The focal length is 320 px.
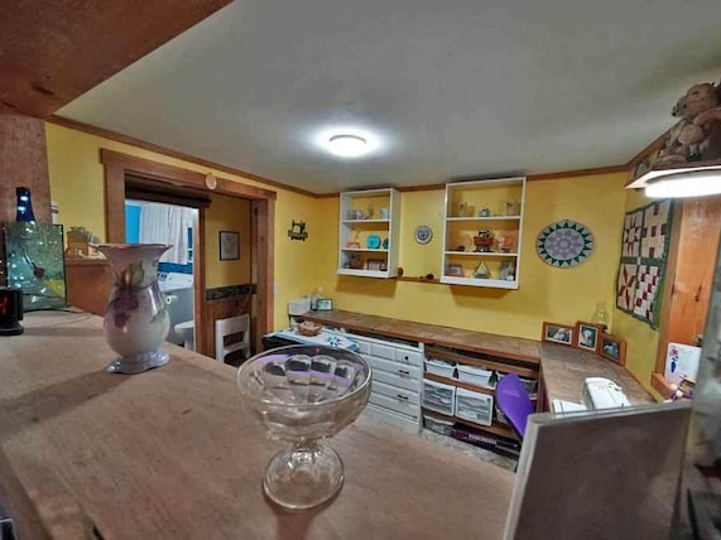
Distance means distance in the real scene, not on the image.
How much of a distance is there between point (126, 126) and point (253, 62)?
1.08 metres

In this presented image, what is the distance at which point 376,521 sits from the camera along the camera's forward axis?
354mm

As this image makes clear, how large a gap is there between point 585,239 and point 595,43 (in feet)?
5.93

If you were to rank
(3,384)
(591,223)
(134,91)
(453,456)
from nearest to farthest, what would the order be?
1. (453,456)
2. (3,384)
3. (134,91)
4. (591,223)

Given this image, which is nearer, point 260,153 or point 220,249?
point 260,153

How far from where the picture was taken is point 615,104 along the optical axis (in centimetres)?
130

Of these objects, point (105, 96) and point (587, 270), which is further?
point (587, 270)

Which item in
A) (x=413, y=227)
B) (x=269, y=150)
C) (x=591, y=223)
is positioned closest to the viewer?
(x=269, y=150)

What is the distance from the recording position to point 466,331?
286 cm

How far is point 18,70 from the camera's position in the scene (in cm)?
89

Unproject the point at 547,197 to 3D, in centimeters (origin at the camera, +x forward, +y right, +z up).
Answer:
(250, 145, 56)

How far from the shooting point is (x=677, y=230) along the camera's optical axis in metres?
1.48

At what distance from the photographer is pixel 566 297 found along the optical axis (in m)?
2.48

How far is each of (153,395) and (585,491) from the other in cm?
67

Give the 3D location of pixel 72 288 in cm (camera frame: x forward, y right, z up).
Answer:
(143, -131, -8)

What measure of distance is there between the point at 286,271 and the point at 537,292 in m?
2.28

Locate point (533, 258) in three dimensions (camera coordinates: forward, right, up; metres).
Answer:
(2.60, 1.40, 0.10)

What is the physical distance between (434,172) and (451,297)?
1142mm

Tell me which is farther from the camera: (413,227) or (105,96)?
(413,227)

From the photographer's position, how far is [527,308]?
263cm

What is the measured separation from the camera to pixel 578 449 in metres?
0.24

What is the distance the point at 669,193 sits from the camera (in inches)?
48.2

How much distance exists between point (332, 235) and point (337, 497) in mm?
3208
